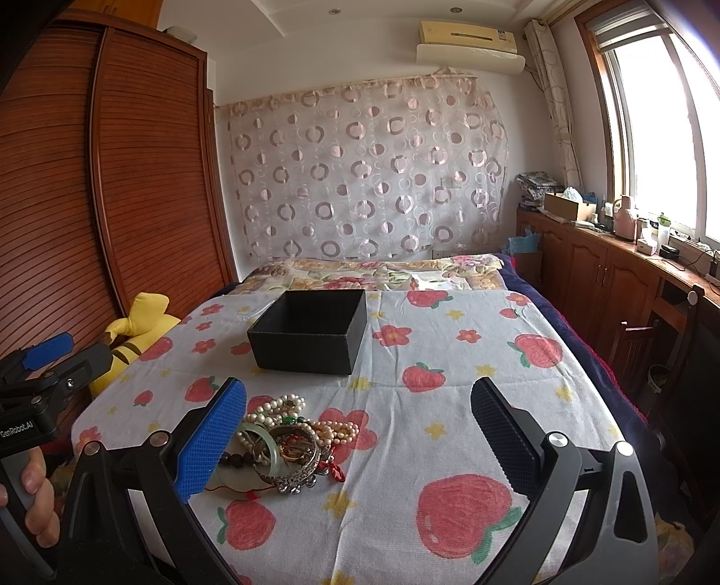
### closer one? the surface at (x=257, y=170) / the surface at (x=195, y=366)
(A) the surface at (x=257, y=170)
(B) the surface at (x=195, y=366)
(B)

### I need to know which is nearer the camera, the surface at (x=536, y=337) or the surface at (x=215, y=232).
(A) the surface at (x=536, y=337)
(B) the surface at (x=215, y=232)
(A)

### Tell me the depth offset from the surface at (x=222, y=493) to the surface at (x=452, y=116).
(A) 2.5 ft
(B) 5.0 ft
(B)

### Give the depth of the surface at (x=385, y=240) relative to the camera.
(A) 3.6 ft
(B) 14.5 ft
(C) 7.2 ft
(C)

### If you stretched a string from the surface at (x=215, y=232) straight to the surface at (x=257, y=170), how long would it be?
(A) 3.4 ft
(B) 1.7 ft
(A)

